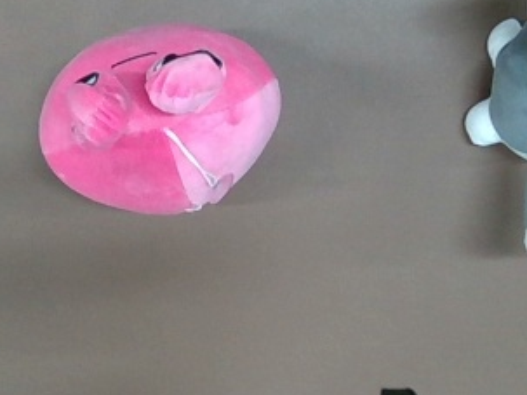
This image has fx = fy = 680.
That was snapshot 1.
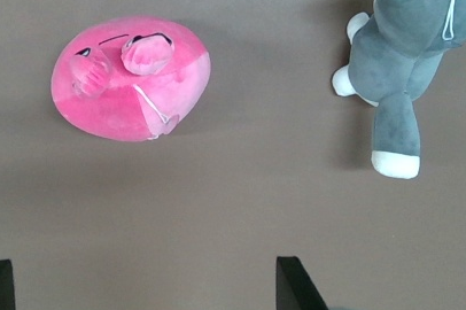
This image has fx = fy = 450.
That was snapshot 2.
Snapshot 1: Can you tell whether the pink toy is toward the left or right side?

left

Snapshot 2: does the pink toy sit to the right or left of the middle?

left

